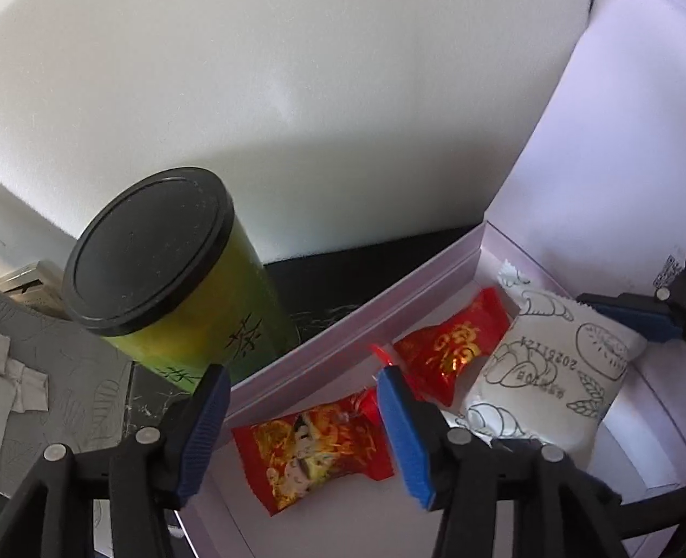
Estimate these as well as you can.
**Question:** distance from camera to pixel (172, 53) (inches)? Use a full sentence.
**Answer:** Seen from the camera, pixel (172, 53) lies at a depth of 3.6 in.

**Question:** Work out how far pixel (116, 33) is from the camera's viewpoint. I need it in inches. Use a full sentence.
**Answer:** From where the picture was taken, pixel (116, 33) is about 2.9 in away.

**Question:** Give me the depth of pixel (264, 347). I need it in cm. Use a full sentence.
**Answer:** Relative to the camera, pixel (264, 347) sits at a depth of 15.6 cm.

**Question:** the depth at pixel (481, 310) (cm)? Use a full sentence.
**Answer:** In camera coordinates, pixel (481, 310) has a depth of 18.0 cm.

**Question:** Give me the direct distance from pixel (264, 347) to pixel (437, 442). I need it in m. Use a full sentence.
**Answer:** distance from pixel (264, 347) to pixel (437, 442) is roughly 0.103 m

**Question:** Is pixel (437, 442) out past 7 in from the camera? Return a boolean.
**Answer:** False

